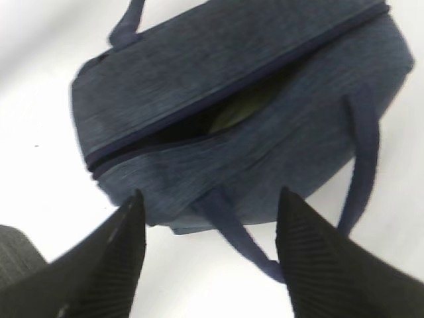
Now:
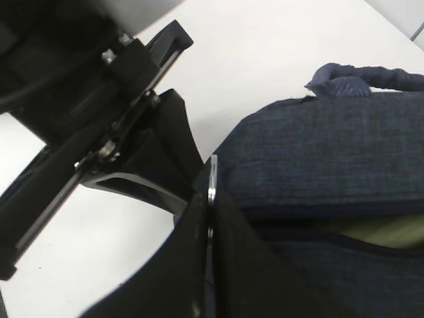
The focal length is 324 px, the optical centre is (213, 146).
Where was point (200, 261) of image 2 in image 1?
on the gripper
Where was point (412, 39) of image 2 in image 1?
out of view
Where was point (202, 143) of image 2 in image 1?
hidden
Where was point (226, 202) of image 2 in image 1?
on the gripper
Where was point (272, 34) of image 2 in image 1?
out of view
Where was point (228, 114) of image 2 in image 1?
hidden
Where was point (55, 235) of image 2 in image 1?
[41, 198]
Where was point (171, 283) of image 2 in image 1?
on the gripper
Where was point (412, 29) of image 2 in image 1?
out of view
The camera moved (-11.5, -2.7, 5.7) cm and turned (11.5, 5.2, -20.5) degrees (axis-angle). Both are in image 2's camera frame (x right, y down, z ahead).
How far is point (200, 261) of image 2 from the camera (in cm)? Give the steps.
In image 1: it moves with the camera, so can't triangulate
Depth by eye ~ 7.7 cm
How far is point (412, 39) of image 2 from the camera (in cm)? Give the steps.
In image 1: out of view, so can't triangulate
Depth by eye ~ 53.5 cm
